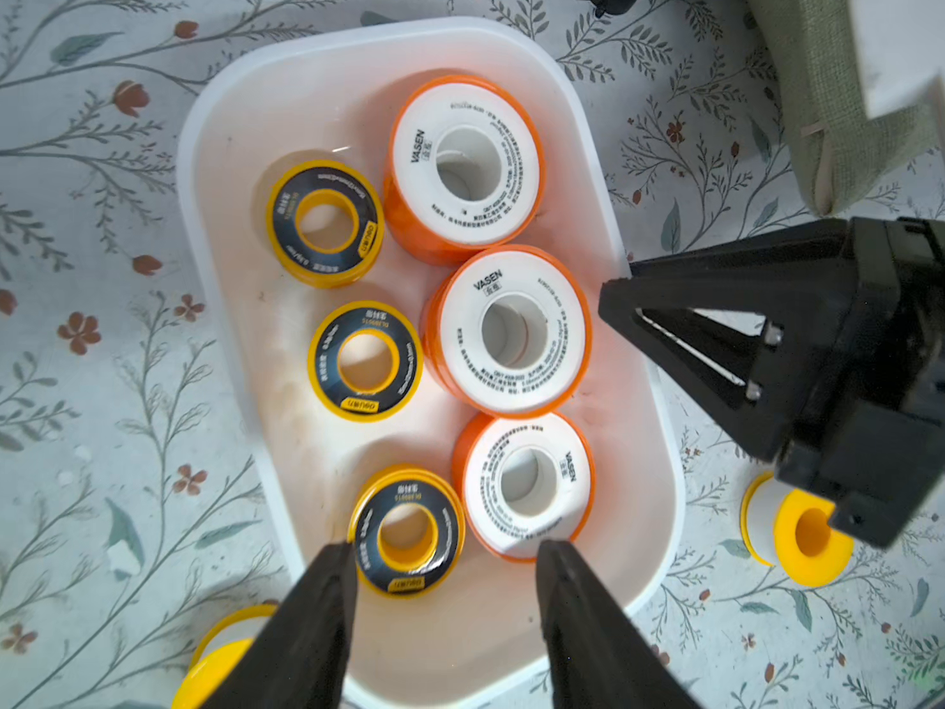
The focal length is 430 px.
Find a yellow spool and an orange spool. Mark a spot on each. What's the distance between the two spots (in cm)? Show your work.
Yellow spool: at (792, 540), depth: about 25.7 cm
Orange spool: at (464, 161), depth: about 20.3 cm
Gap across the image: about 27.7 cm
Depth gap = 25.7 - 20.3 = 5.4 cm
Total distance = sqrt(gap across the image^2 + depth gap^2) = sqrt(27.7^2 + 5.4^2) = 28.2 cm
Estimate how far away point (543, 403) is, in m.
0.19
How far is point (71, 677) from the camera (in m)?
0.19
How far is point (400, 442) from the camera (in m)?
0.22
